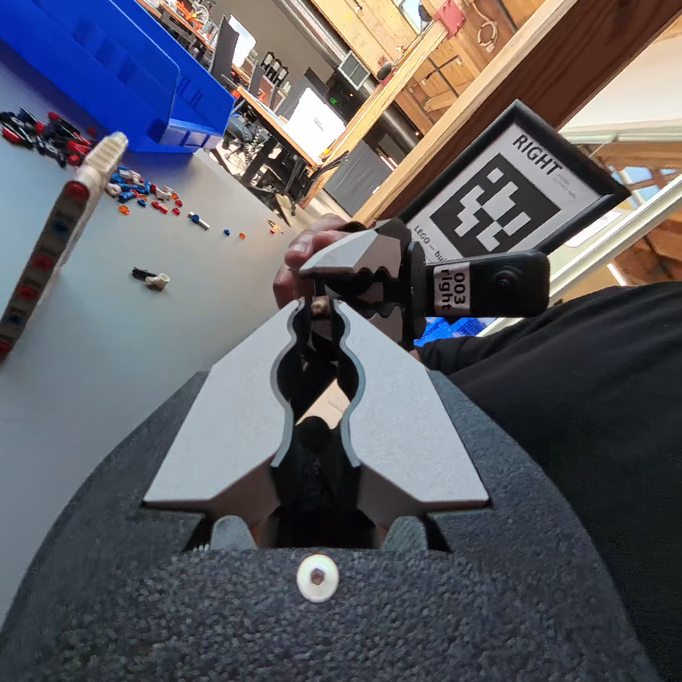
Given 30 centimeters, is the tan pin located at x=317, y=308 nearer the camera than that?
yep
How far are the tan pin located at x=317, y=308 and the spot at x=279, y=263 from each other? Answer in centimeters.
35.0 centimeters
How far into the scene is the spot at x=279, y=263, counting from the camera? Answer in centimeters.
46.7 centimeters
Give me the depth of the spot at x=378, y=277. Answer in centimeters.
21.1 centimeters
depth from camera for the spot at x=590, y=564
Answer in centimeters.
5.8 centimeters
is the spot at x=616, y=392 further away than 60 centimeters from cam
nope
